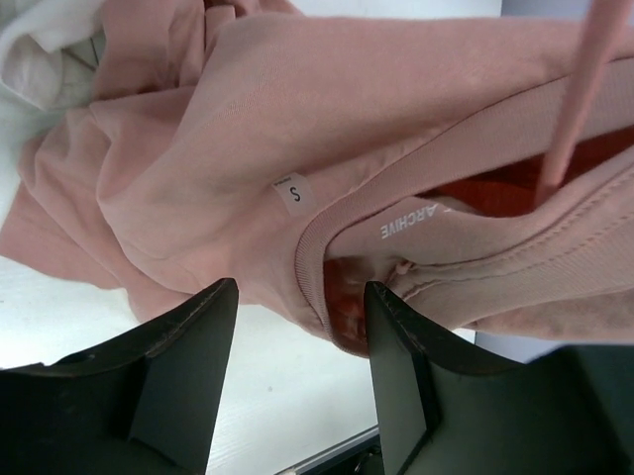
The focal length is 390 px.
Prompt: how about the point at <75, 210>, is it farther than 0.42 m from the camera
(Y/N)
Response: N.

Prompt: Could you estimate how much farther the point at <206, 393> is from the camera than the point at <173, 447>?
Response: Roughly 0.025 m.

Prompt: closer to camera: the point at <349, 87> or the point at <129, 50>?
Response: The point at <349, 87>.

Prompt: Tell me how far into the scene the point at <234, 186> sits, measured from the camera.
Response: Roughly 0.157 m.

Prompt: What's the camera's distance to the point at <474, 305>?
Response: Roughly 0.120 m.

